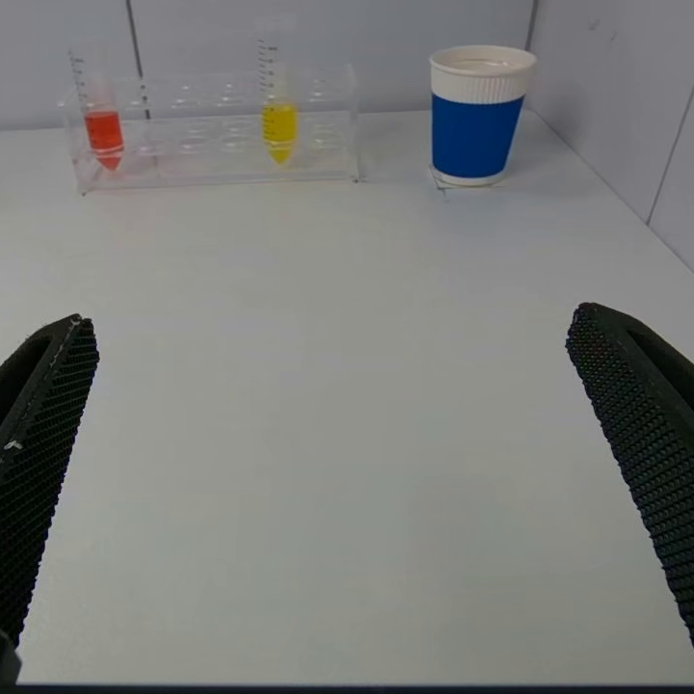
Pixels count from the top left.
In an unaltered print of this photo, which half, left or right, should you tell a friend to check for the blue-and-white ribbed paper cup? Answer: Right
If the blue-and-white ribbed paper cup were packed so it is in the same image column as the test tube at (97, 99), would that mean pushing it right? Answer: No
